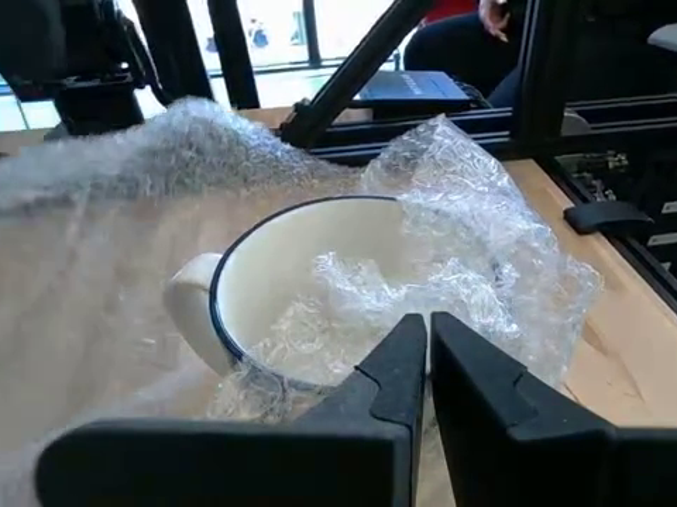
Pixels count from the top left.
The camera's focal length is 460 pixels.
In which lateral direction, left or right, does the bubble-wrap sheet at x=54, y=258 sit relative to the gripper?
Left, I think.
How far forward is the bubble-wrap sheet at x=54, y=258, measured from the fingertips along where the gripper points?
Still 195 mm.
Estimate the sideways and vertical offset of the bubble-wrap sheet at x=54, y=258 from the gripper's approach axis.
It's 239 mm to the left and 50 mm down.
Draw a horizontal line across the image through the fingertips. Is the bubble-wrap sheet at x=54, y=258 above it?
Yes.
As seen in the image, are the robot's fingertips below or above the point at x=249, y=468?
In the image, the robot's fingertips are above the point at x=249, y=468.
